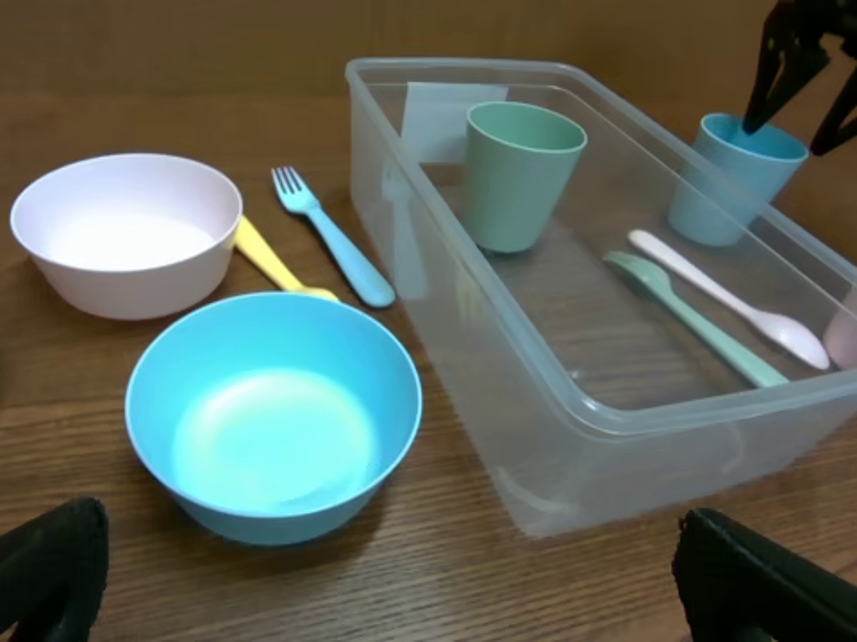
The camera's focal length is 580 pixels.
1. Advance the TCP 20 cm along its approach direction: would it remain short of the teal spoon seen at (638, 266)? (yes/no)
yes
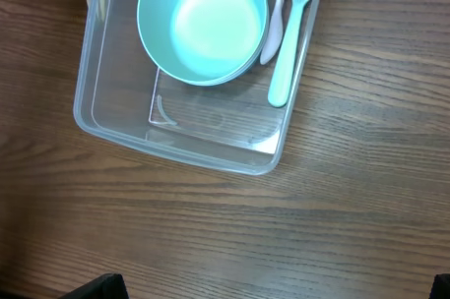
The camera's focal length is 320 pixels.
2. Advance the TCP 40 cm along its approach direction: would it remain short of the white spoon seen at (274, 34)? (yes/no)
no
